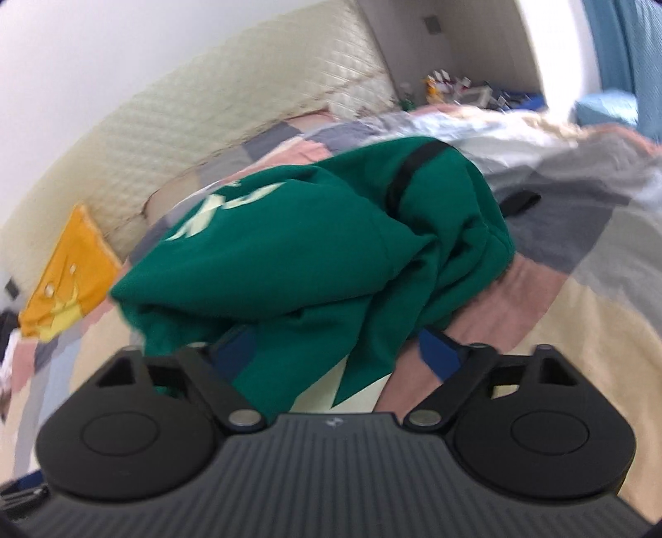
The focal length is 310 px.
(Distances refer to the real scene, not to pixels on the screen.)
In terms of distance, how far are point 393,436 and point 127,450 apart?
5.2 cm

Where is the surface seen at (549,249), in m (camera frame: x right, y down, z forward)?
(0.224, -0.007, 0.269)

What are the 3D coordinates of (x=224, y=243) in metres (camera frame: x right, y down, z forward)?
(-0.106, -0.012, 0.276)

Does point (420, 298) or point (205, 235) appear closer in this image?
point (420, 298)

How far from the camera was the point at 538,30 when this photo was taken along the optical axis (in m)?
0.746

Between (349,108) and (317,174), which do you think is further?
(349,108)

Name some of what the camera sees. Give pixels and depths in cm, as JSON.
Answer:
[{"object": "cluttered nightstand", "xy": [459, 91], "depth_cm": 114.2}]

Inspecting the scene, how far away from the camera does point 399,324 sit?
0.846 ft

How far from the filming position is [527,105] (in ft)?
2.848

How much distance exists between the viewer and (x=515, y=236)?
31.2 cm

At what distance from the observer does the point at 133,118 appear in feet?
2.729

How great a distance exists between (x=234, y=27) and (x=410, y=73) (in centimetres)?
75.3

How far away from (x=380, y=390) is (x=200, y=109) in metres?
1.044

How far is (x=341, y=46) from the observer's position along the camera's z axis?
97.6cm

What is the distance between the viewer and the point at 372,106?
1.112 meters

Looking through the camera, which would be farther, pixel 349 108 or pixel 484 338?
pixel 349 108

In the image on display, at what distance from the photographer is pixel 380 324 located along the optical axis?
0.858 ft

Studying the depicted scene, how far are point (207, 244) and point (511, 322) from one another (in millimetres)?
294
